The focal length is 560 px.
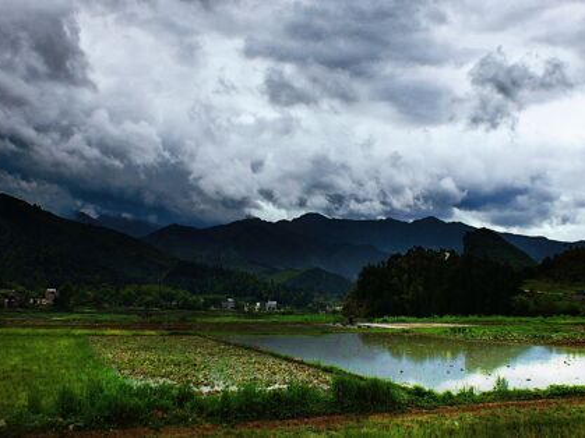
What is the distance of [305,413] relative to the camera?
1870 centimetres

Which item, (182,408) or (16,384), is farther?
(16,384)

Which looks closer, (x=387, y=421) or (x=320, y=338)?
(x=387, y=421)

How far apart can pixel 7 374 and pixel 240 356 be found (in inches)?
586

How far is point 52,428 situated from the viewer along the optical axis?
1632 cm

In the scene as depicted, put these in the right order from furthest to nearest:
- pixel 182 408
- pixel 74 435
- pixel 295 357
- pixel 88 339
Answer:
pixel 88 339, pixel 295 357, pixel 182 408, pixel 74 435

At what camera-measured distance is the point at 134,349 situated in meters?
40.5

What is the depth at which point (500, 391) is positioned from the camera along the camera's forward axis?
21.6 metres

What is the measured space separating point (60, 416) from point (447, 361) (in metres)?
23.2

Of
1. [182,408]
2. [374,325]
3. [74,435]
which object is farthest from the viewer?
[374,325]

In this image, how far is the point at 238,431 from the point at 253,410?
7.63ft

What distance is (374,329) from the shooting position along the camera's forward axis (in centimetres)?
6726

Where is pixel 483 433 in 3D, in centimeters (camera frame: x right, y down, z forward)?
(537, 602, 1533)

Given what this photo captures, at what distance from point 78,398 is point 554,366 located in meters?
25.3

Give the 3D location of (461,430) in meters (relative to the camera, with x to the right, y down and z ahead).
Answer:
(4.81, 6.03, 15.58)

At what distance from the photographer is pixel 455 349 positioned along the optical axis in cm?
4100

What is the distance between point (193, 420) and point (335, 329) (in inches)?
2088

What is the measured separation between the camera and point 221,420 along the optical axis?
17501 mm

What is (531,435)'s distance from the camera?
1495cm

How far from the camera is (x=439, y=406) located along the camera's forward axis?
1982 cm

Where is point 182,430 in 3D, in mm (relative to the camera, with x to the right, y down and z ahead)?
(-3190, 6159, 16313)

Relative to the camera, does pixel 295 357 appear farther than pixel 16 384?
Yes

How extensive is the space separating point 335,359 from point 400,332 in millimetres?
25718
